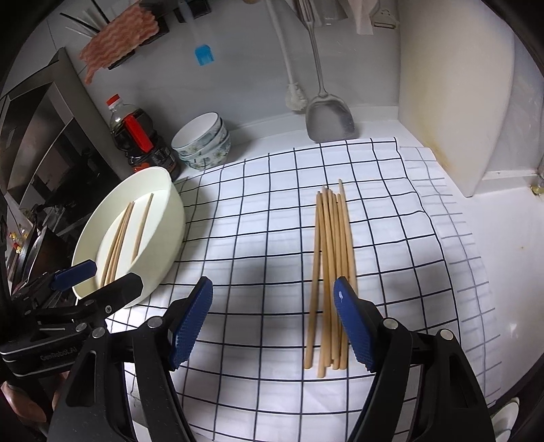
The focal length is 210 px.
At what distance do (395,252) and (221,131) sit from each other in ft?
1.187

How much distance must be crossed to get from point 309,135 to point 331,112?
6.5 centimetres

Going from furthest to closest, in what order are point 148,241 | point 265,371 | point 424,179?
point 424,179 → point 148,241 → point 265,371

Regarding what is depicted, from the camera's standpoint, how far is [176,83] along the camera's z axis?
13.14 inches

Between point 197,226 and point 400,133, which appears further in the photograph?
point 400,133

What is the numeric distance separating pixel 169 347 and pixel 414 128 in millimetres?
513

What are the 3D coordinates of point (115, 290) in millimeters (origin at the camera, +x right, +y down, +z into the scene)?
(-101, 38, 102)

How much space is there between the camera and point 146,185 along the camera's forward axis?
0.390 metres

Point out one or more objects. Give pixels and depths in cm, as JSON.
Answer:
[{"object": "checked cloth", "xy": [258, 238], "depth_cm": 29.3}]

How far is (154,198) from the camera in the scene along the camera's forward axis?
38.4 centimetres

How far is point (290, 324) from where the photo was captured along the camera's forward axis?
0.216m

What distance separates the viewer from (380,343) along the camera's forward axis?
0.065 metres

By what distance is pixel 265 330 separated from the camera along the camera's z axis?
21.9cm

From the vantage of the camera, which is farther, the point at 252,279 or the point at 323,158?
the point at 323,158

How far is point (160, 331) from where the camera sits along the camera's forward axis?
67 millimetres

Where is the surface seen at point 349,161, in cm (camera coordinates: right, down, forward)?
(12.8, -11.9, 32.4)

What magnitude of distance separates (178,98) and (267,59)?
0.213m

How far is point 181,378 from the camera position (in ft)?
0.643
